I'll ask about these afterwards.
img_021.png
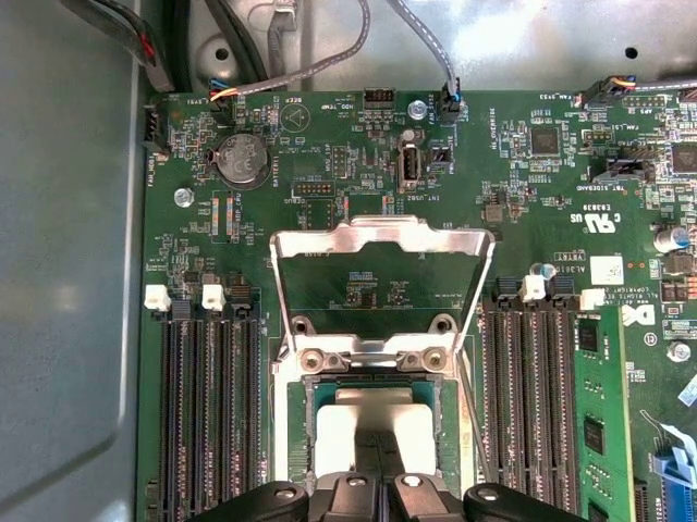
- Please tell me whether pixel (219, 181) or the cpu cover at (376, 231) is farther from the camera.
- pixel (219, 181)
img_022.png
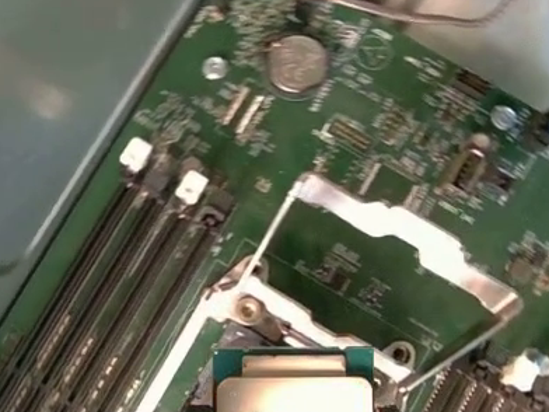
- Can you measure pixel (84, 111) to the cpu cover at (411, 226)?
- approximately 3.8 inches
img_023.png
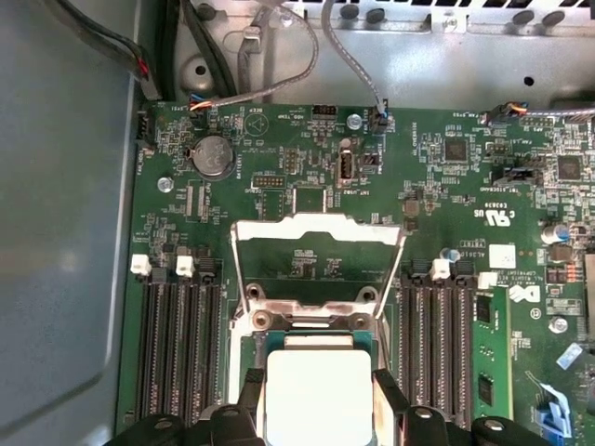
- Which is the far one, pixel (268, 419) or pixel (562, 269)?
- pixel (562, 269)
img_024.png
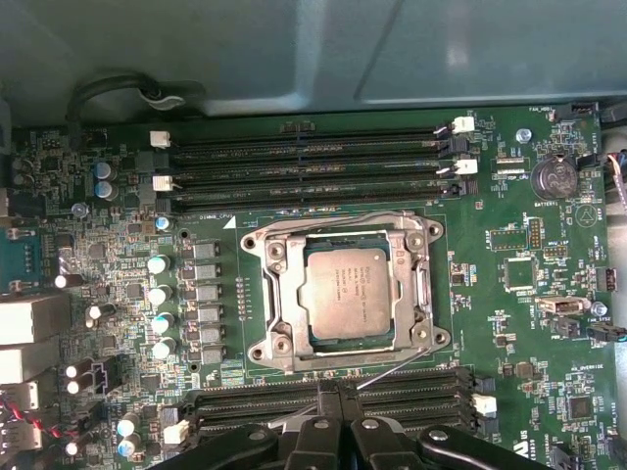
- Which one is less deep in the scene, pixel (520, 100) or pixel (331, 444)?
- pixel (331, 444)
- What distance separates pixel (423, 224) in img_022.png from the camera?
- approximately 4.9 inches
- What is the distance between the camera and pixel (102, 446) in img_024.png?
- approximately 7.5 inches
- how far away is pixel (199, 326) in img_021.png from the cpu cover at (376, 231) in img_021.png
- approximately 3.5 inches
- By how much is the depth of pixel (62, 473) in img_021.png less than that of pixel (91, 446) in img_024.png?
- 2.5 inches
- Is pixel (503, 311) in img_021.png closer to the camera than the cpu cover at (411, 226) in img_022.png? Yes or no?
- no
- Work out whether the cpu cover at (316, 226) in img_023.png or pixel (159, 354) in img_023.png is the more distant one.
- pixel (159, 354) in img_023.png
